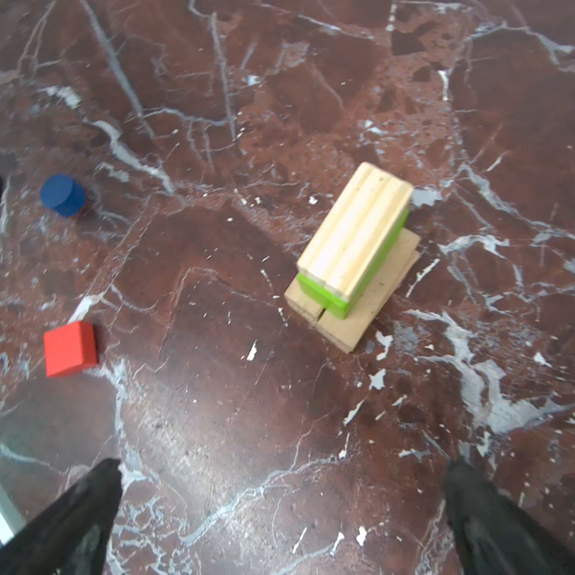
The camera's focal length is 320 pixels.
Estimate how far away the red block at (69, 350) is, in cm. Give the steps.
Physical size ≈ 3.3 cm
Opposite edges: (66, 324), (72, 373)
Size in the image = sqrt((72 - 66)^2 + (373 - 324)^2) = 49 px
Depth = focal length * physical size / size in the image = 320 * 3.3 / 49 = 21.6 cm
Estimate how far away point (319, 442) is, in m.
0.20
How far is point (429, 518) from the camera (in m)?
0.18
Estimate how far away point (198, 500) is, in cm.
20.4
